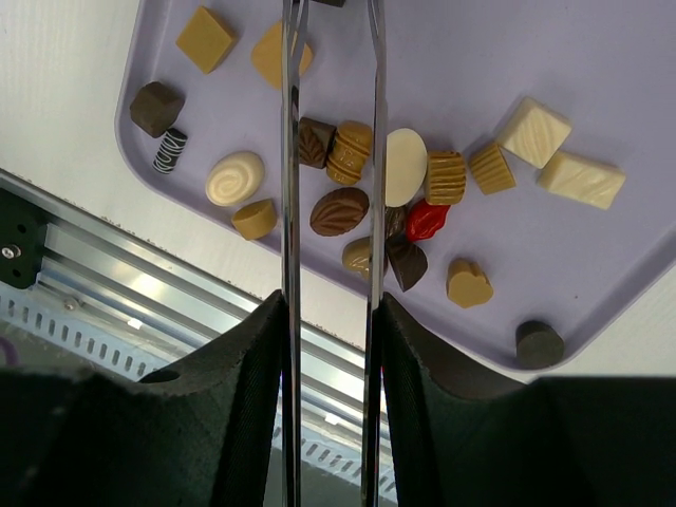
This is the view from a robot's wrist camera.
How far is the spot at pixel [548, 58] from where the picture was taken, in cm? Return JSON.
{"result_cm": 19.5}

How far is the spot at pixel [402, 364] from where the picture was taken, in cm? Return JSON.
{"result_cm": 8.7}

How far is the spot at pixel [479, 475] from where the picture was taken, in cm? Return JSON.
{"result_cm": 4.4}

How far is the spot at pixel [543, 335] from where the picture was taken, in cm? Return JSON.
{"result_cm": 24.9}

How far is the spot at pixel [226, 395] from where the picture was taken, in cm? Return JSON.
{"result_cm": 6.7}

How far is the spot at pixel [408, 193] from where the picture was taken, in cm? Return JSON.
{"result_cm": 21.4}

